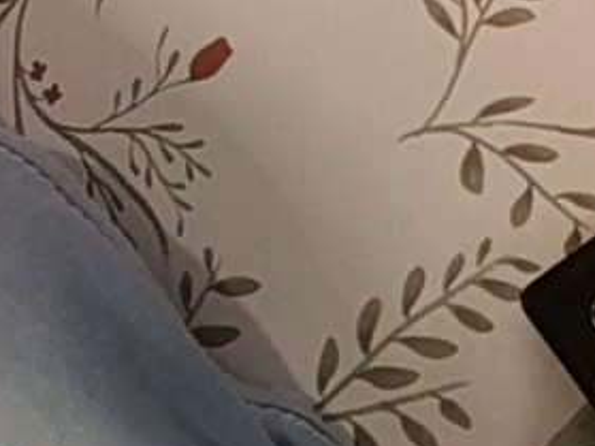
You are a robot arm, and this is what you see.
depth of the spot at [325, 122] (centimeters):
11.3
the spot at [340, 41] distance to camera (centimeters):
11.4
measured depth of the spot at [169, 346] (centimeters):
10.4
